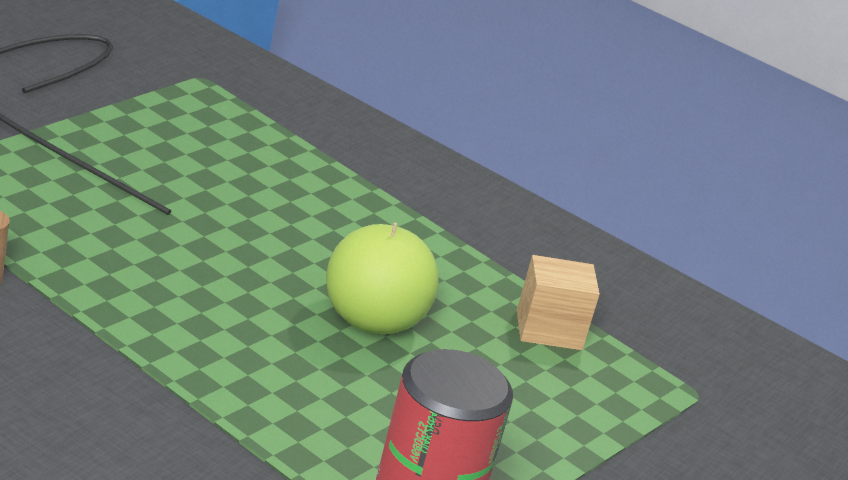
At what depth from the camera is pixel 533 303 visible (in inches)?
55.72

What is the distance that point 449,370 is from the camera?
1170mm

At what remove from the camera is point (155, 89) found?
163.3cm

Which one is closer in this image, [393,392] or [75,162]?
[393,392]

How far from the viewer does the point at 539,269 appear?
1424 millimetres

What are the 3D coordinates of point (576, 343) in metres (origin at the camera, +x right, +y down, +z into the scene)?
(0.109, 0.074, 1.435)

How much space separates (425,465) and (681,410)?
0.30m

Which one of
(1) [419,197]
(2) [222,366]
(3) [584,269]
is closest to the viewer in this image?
(2) [222,366]

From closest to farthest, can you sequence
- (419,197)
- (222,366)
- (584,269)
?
(222,366) → (584,269) → (419,197)

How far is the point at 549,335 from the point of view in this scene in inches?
56.32

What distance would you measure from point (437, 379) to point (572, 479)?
0.19 metres

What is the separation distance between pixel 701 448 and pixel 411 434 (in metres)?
0.29

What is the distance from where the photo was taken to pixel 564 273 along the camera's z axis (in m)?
1.43

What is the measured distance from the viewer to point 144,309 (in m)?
1.37

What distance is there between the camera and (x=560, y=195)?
324.3 cm

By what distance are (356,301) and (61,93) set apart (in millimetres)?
371

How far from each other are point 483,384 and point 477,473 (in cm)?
5.2

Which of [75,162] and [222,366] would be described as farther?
[75,162]

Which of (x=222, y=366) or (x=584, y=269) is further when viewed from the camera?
(x=584, y=269)

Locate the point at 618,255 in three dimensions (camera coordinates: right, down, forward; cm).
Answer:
(15.2, 1.2, 156.4)

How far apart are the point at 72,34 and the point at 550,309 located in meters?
0.51

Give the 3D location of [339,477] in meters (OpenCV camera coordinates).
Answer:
(-0.053, 0.149, 1.261)

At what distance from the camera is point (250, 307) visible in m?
1.40
